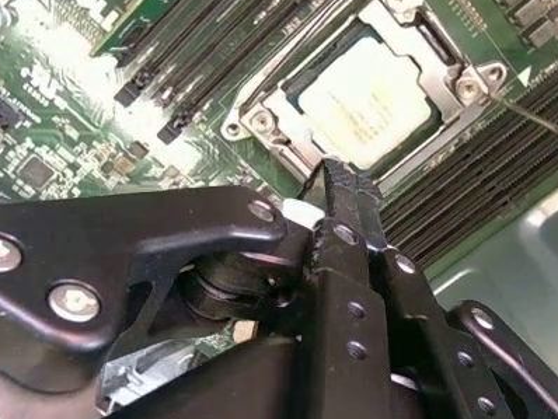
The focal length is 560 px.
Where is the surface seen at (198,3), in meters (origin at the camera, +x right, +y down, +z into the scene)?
(-0.029, -0.076, 0.208)

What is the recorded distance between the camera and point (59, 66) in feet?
0.726

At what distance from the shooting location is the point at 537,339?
0.201 meters

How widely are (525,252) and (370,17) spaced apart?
119 millimetres

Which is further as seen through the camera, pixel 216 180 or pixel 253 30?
pixel 216 180

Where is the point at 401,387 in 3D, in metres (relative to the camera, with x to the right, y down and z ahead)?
(0.020, 0.029, 0.089)

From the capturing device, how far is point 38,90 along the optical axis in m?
0.225

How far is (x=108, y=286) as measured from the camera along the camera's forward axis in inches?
2.94

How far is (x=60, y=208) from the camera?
0.084 meters

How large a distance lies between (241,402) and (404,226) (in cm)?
19.1

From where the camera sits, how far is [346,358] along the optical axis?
78mm

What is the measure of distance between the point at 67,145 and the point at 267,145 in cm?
8.3

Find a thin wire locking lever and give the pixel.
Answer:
[544,125]

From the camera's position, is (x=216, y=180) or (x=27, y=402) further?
(x=216, y=180)

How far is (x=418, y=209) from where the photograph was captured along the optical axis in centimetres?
24.9

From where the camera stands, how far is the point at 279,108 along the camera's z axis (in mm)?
223

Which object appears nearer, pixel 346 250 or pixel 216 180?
pixel 346 250
